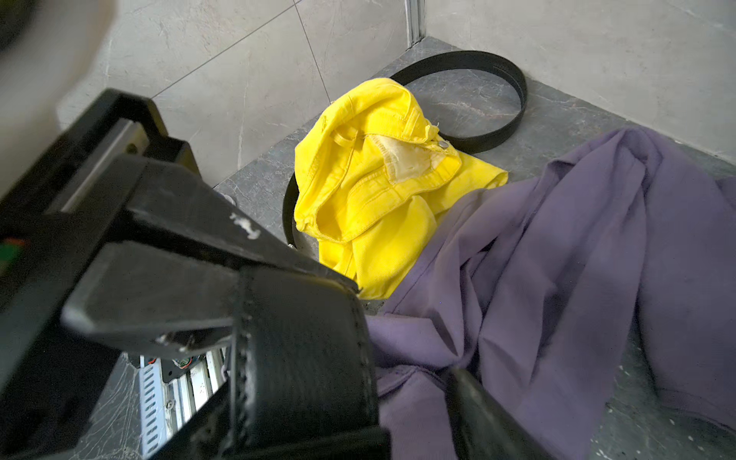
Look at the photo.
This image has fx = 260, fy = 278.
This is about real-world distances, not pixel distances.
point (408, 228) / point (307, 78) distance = 47.5 cm.
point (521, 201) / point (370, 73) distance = 54.6 cm.
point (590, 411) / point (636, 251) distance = 16.6 cm.
